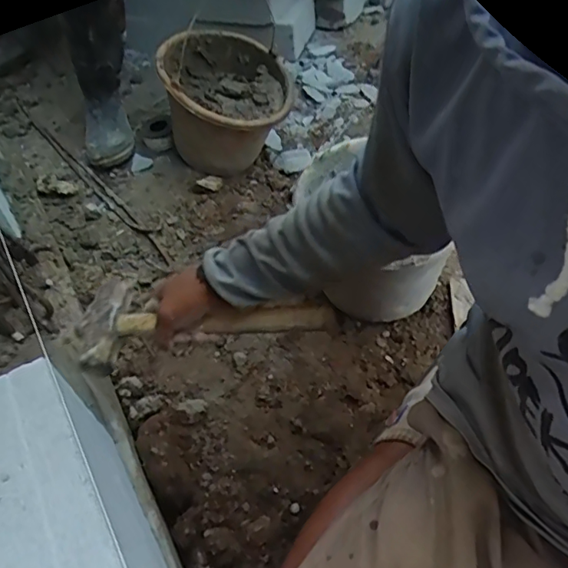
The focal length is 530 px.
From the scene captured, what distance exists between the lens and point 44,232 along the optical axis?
905mm

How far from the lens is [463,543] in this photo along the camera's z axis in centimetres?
39.0

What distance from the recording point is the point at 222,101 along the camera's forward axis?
111.8 centimetres

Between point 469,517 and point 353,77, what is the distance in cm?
118.8

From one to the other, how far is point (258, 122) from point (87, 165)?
44.0 cm

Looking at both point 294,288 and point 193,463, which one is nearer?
point 294,288

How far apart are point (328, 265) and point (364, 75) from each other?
3.337ft

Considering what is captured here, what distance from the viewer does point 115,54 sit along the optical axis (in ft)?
3.888

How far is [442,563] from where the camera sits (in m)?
0.388

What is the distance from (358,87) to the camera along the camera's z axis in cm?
133.1

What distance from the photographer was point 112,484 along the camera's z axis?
54.9 centimetres

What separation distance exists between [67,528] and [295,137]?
1.046m

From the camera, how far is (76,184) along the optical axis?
3.779 ft

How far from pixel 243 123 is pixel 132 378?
502 millimetres

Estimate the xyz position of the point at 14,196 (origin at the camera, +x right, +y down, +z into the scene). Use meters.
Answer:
(-0.479, -0.156, 0.946)

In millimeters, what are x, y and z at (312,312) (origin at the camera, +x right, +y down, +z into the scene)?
(30, 30, 562)

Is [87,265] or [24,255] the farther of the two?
[87,265]

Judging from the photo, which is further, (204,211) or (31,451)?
(204,211)

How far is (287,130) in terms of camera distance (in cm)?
126.9

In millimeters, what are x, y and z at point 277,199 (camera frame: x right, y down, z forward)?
(-14, -176, 1107)

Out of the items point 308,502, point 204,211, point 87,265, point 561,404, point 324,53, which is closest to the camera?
point 561,404

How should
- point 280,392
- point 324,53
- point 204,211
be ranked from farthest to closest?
point 324,53
point 204,211
point 280,392

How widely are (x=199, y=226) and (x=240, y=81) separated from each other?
0.359 metres
